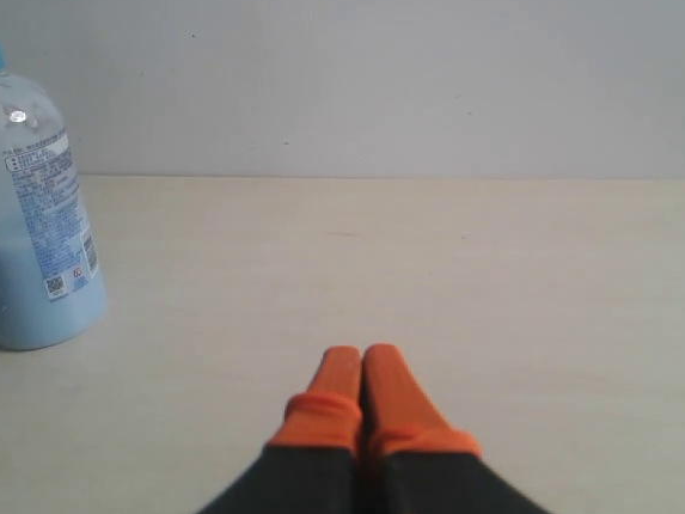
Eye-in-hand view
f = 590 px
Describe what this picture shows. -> A gripper with orange fingertips points out over a mostly empty pale surface, with a light blue labelled bottle at the left and a plain light wall behind.
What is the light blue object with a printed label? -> A plastic bottle of liquid
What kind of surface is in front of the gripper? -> A pale wood-like tabletop
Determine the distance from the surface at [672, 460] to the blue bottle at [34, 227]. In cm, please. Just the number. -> 42.2
